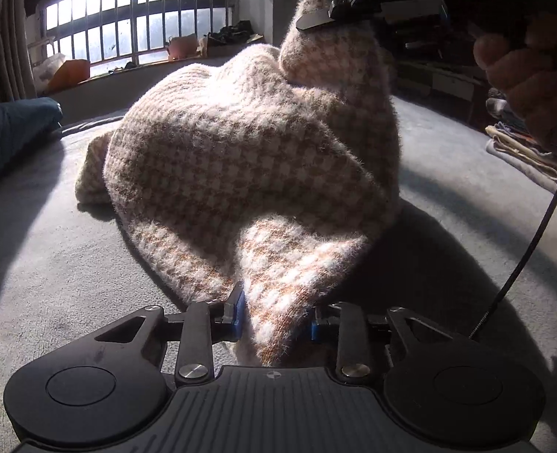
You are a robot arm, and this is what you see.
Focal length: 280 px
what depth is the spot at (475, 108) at Looks like 103.7 centimeters.
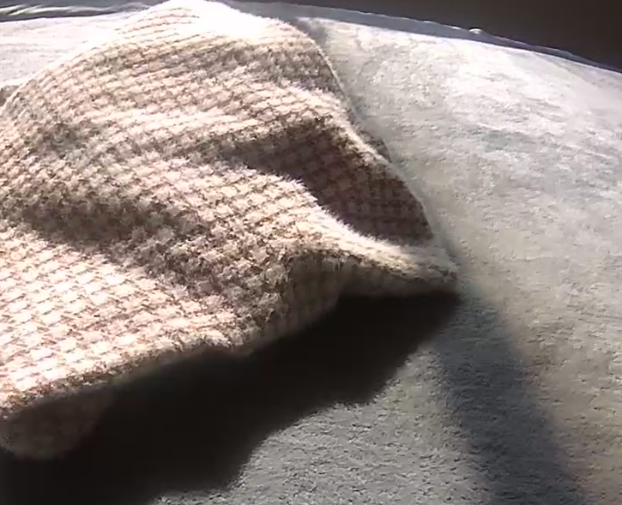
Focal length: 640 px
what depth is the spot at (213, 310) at Looks like 33.6 centimeters.
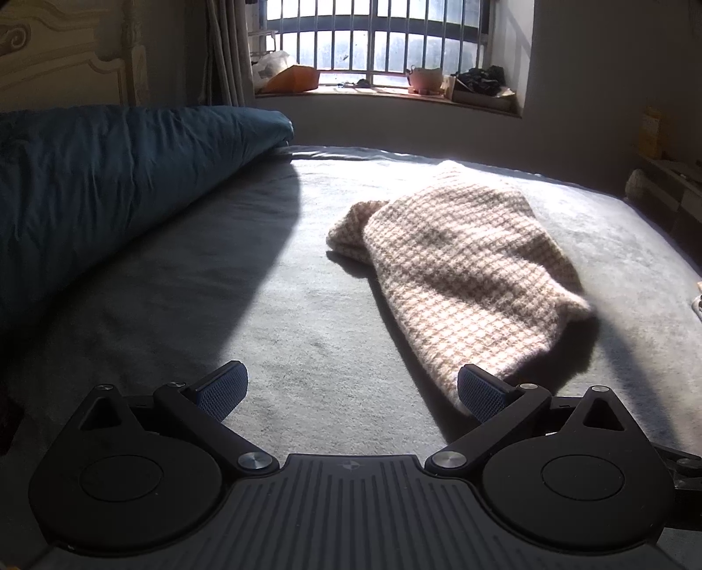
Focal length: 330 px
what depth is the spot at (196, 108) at Looks like 67.7 centimeters.
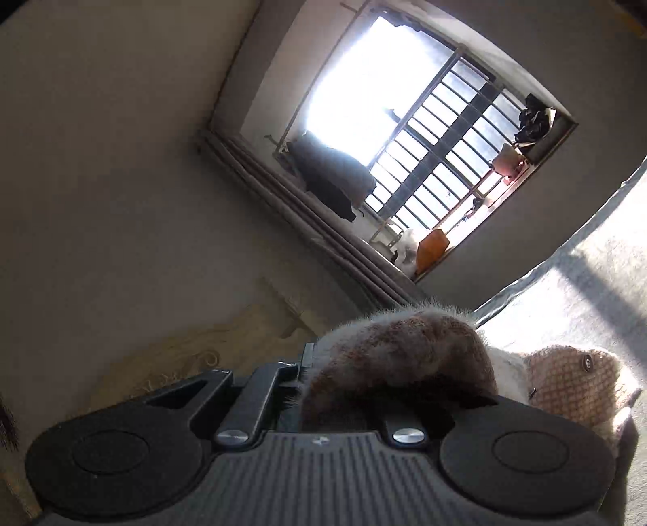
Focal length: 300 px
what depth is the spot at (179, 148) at Looks like 175.2 centimeters.
